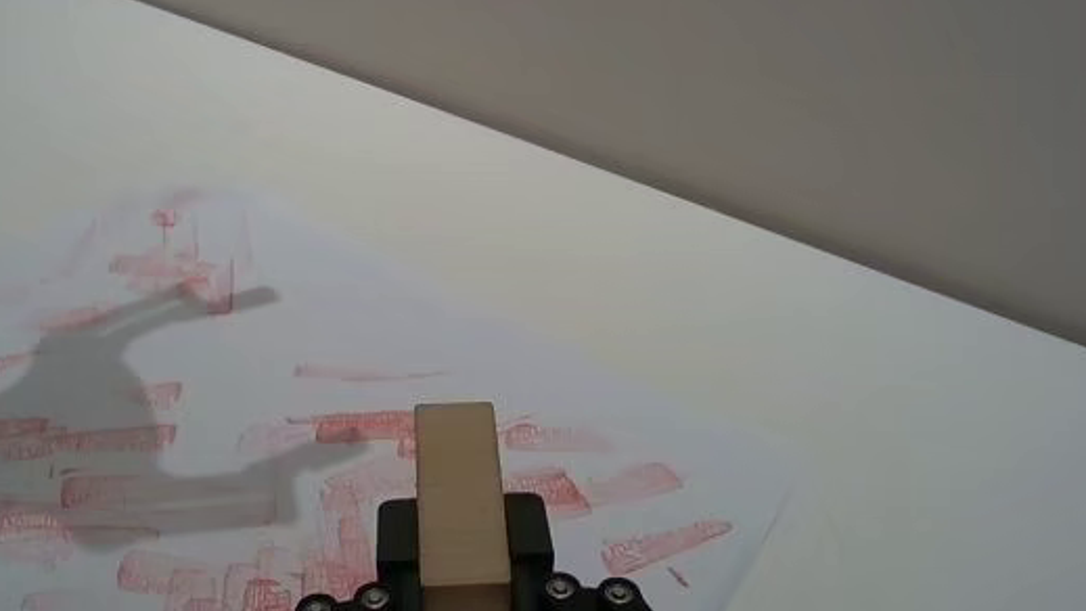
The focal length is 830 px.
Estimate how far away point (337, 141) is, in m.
0.424
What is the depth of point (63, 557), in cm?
22.3
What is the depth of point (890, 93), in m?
0.341
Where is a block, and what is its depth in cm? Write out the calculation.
Location: (463, 519)
Edge pixels: (419, 532), (505, 527)
Size in pixels = sqrt((505 - 419)**2 + (532 - 527)**2) = 86 px
Physical size ~ 1.6 cm
Distance from the camera = focal length * physical size / size in pixels = 830 * 1.6 / 86 = 15.4 cm
